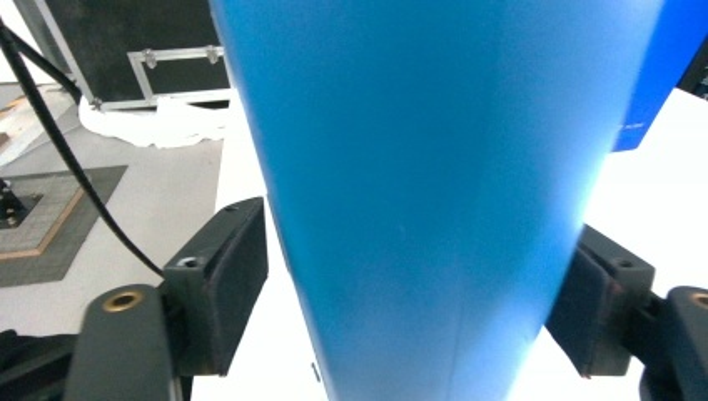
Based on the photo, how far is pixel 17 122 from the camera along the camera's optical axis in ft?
6.75

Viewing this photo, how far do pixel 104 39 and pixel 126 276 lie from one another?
1.34 metres

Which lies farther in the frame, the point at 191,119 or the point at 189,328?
the point at 191,119

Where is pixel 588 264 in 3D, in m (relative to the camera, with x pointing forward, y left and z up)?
(0.071, -0.047, -0.013)

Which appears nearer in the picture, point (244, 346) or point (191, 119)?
point (244, 346)

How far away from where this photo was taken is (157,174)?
1.59 m

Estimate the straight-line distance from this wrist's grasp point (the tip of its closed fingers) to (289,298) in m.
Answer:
0.13

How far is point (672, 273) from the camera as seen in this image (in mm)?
227

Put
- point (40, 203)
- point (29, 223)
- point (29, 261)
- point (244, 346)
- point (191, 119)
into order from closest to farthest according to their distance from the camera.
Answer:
point (244, 346), point (29, 261), point (29, 223), point (40, 203), point (191, 119)

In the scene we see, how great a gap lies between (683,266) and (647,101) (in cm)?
14.9

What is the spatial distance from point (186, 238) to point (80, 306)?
351mm

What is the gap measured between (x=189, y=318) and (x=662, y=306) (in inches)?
3.37

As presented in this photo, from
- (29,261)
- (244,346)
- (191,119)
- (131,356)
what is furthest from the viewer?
(191,119)

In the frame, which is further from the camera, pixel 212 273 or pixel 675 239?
pixel 675 239

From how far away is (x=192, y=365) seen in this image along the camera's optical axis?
0.07 meters

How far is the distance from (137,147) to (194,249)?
200.7cm

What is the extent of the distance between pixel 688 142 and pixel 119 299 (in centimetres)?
46.5

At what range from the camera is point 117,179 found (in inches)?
61.82

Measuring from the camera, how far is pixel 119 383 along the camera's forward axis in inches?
1.78

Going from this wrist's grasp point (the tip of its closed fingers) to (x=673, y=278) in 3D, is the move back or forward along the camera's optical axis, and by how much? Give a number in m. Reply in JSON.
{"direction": "forward", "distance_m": 0.111}

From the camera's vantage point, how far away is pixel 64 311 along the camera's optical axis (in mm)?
1062

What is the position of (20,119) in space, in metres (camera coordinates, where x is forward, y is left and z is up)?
(2.082, 1.920, 0.464)

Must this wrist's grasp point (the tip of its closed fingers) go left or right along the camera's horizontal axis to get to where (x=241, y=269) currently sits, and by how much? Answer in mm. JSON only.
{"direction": "left", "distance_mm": 34}

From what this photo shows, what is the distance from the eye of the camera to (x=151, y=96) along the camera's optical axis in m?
1.95

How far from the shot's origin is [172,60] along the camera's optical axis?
1878 millimetres

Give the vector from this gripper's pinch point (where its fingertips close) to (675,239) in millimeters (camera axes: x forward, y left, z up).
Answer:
(137, -214, -21)

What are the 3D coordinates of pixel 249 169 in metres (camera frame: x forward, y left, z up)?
(0.327, 0.093, 0.027)
